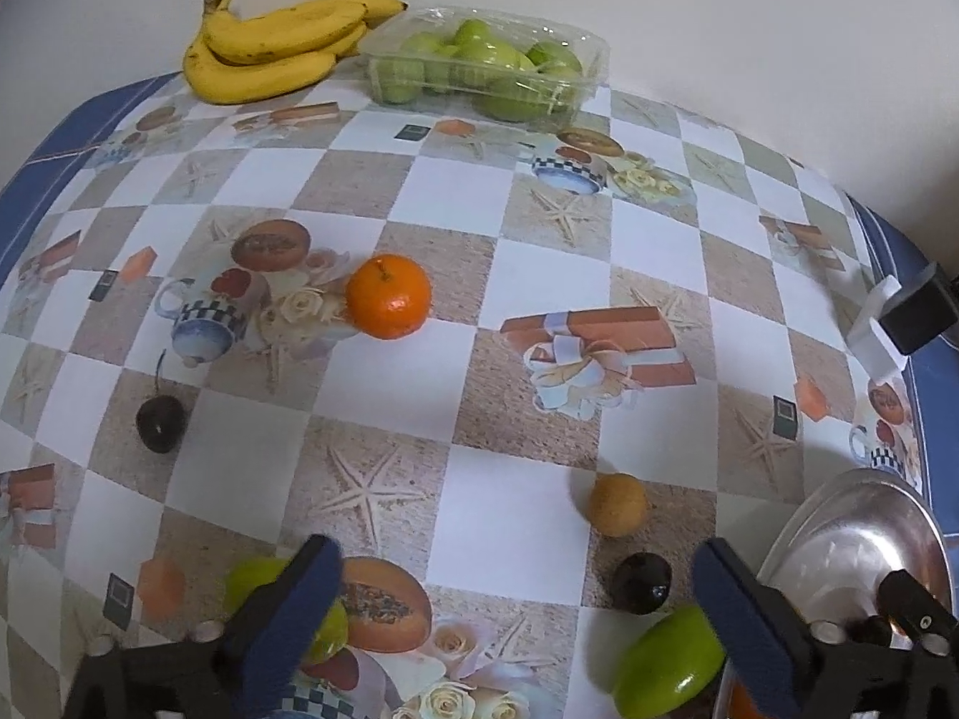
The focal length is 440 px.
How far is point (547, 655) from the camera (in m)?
0.166
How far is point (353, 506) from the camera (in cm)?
17.6
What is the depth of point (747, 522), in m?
0.201
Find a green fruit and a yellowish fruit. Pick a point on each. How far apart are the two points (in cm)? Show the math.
Green fruit: at (678, 655), depth ~ 14.2 cm
Yellowish fruit: at (618, 504), depth ~ 17.3 cm
Gap across the image ~ 6.0 cm
Depth gap = 17.3 - 14.2 = 3.1 cm
Total distance = sqrt(gap across the image**2 + depth gap**2) = sqrt(6.0**2 + 3.1**2) = 6.8 cm
